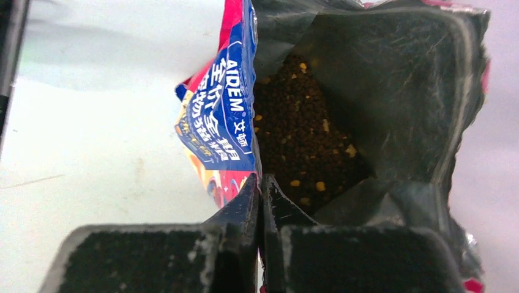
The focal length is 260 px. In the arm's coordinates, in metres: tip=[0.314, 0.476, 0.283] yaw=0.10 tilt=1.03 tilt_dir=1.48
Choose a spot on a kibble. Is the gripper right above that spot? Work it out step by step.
Kibble: pixel (307, 149)
Where the gripper would land: (209, 179)
Error right in the image ≈ 0.104 m
Error up in the image ≈ 0.035 m
Image right, in the arm's axes = (cos(yaw), sin(yaw)) = (cos(0.10), sin(0.10)) = (0.995, 0.100)
Image up, in the arm's axes = (-sin(yaw), cos(yaw)) = (-0.100, 0.995)
Move = error right * image right + error up * image up = 0.104 * (0.995, 0.100) + 0.035 * (-0.100, 0.995) = (0.100, 0.045) m
New position = tip + move = (0.314, 0.476) + (0.100, 0.045) = (0.414, 0.521) m
Length of the move = sqrt(0.100^2 + 0.045^2) = 0.110 m
Lined up (within 0.02 m)? 0.110 >= 0.02, so no
